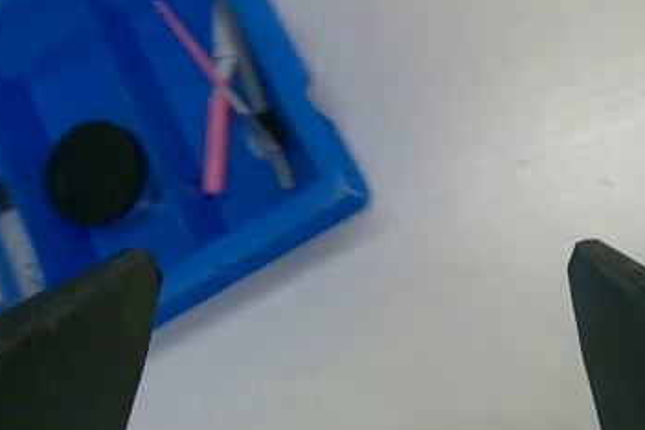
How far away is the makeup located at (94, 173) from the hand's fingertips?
31.4 cm
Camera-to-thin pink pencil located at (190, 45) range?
44.4 cm
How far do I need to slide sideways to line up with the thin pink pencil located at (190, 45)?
11.4 cm left
